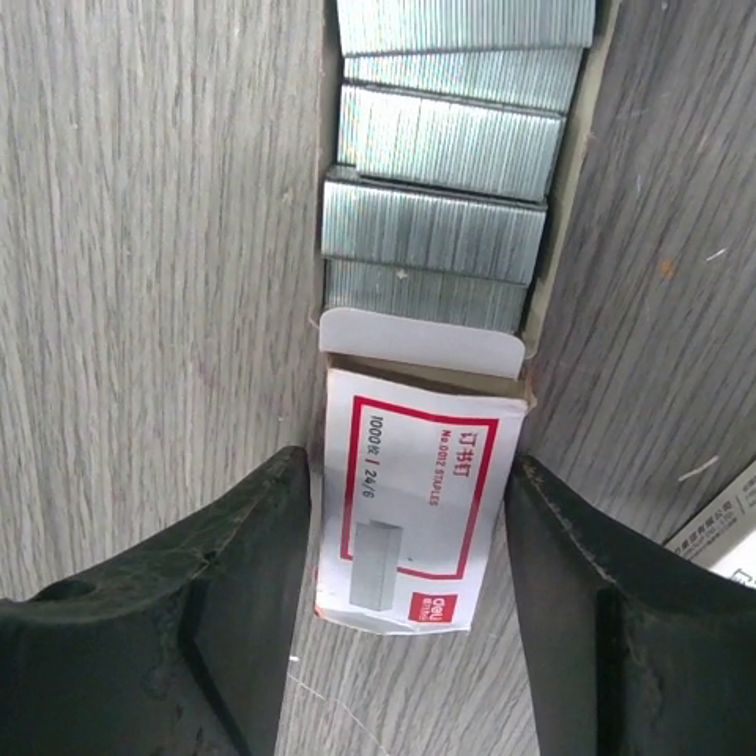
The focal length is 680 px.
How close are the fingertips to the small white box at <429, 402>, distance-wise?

0.033m

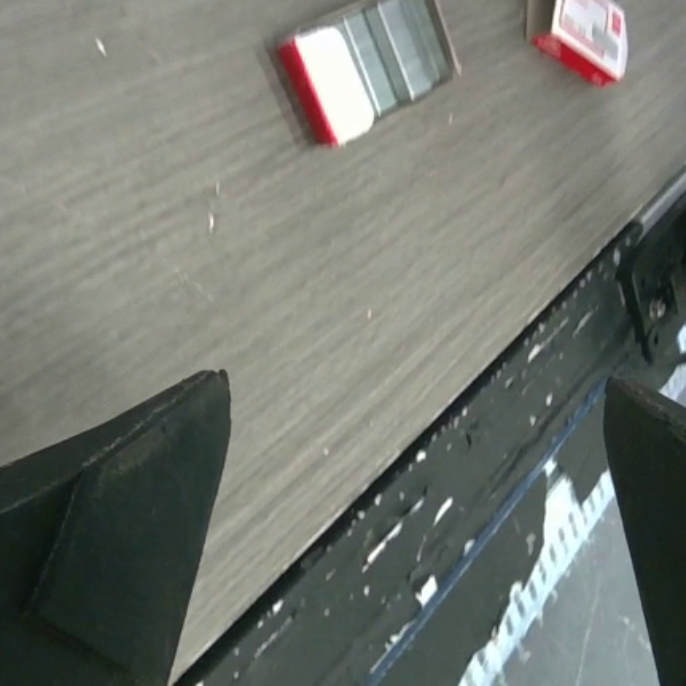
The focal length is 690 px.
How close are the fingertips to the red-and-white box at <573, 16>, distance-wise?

0.249m

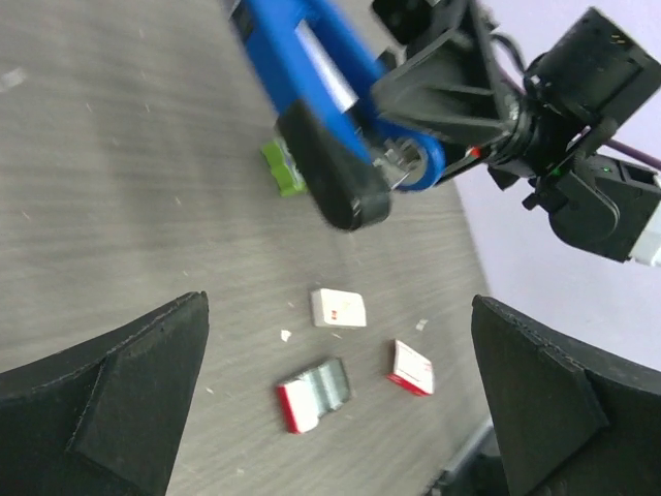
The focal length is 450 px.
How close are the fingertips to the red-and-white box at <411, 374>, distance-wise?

0.333m

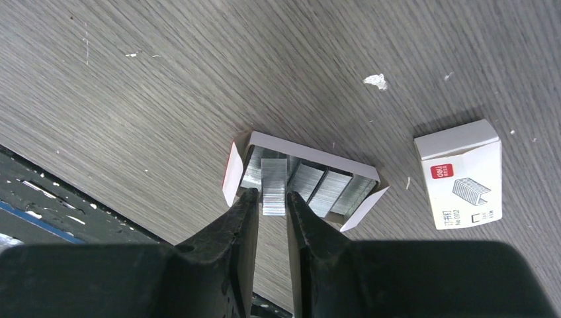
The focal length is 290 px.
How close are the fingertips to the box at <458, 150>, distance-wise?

0.088m

